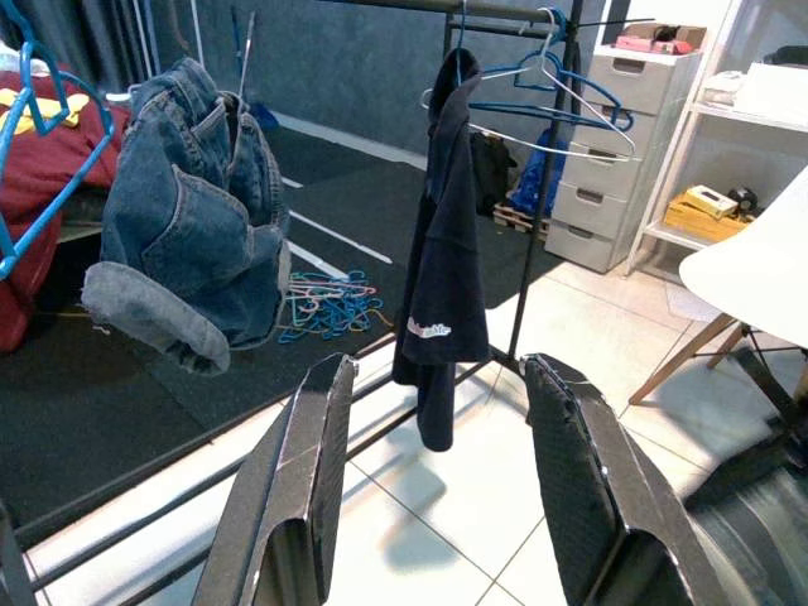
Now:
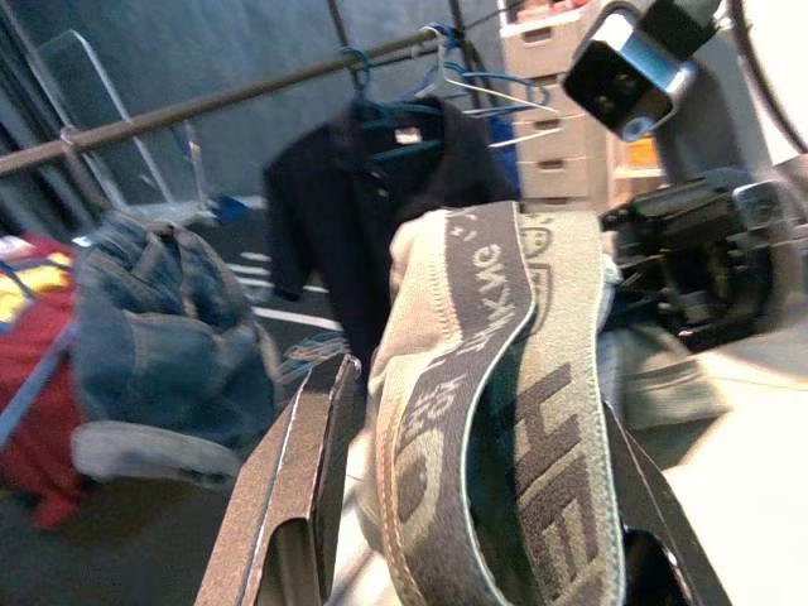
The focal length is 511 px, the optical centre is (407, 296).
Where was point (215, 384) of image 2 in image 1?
[233, 271]
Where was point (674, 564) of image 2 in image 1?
on the gripper
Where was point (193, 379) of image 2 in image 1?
[216, 259]
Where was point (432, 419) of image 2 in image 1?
moved
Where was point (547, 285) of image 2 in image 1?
moved
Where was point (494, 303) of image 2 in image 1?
moved
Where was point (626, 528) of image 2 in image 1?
on the gripper
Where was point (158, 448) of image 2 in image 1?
[164, 313]
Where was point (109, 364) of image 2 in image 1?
[145, 209]
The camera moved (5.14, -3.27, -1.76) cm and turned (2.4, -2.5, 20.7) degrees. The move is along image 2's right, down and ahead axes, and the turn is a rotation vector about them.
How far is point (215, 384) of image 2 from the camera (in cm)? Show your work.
Match in image 1: (233, 271)
Lens distortion: small
Corrected for the turn = (233, 271) rotated by (-2.4, 2.5, -20.7) degrees = (263, 351)
Disparity in x = 263 − 215 = 48 px
Pixels from centre = 263 − 407 = -144 px
Depth = (focal length × move right − pixels from centre × move ahead) ÷ disparity = (511 × 5.14 − (-144) × (-1.76)) ÷ 48 = (2626.54 − 253.44) ÷ 48 = 2373.1 ÷ 48 = 49.4 cm
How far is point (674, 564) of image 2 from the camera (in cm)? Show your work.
Match in image 1: it moves with the camera, so can't triangulate
Depth ≈ 6.1 cm
